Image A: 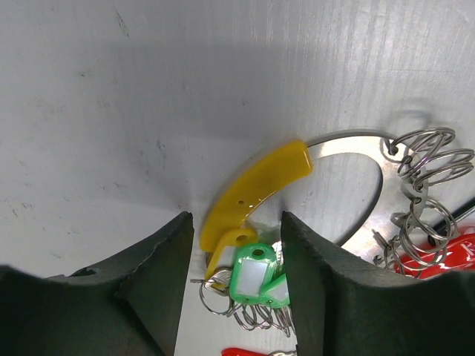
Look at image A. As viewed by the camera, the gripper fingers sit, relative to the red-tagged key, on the left.
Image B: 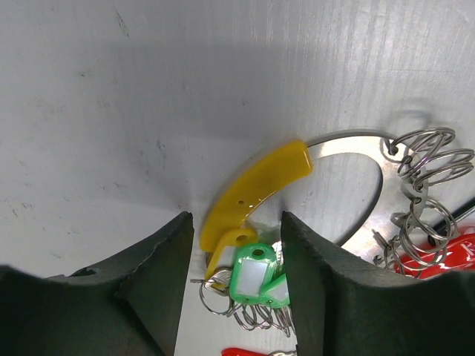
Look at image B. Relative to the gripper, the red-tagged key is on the right.
